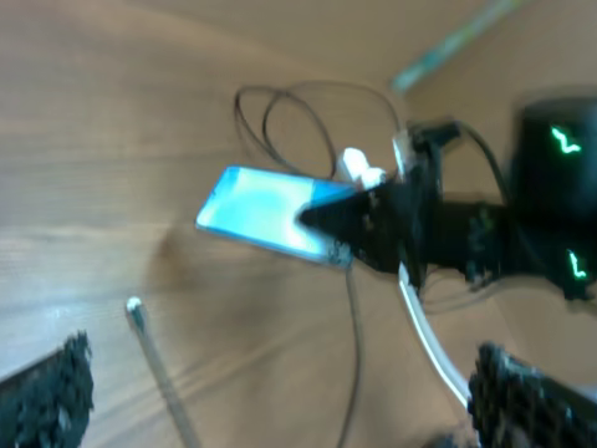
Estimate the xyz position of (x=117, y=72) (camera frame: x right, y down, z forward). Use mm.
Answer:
(-234, -196, 514)

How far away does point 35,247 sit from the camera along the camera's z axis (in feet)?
1.206

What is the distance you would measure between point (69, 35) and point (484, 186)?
88.7 cm

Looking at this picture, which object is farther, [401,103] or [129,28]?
[401,103]

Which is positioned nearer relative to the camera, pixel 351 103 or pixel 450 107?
pixel 351 103

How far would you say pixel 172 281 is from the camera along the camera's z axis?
17.49 inches

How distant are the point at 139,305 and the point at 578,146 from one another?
0.388 metres

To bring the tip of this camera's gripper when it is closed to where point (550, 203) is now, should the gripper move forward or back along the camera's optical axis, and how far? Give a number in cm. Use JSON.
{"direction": "forward", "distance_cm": 15.5}

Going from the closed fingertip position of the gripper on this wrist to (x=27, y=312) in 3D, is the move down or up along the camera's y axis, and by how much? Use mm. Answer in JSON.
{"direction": "down", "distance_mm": 44}

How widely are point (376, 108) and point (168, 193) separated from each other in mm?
633

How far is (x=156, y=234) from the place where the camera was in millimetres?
455

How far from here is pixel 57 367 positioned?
81mm

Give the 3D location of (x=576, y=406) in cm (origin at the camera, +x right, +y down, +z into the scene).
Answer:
(4.6, 3.0, 6.8)

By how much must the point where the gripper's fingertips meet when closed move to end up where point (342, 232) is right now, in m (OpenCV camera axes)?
(0.038, -0.027, 0.228)

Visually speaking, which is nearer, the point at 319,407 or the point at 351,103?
the point at 319,407

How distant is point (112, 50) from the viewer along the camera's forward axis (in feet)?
1.719

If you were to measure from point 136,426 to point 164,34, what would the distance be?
53.1cm

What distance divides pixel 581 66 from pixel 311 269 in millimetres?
724

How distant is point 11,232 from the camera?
0.360 m

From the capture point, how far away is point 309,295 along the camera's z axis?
571 millimetres

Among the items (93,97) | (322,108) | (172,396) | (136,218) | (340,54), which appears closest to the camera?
(172,396)

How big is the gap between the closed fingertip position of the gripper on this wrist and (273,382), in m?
0.409

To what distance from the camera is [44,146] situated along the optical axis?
1.355 feet

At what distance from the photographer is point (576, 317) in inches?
33.09

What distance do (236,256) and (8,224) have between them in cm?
24.8

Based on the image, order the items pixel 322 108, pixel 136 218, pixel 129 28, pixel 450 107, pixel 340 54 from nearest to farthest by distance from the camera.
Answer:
pixel 136 218 < pixel 129 28 < pixel 322 108 < pixel 340 54 < pixel 450 107

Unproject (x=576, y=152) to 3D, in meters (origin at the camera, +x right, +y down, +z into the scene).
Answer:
(0.157, -0.041, 0.231)
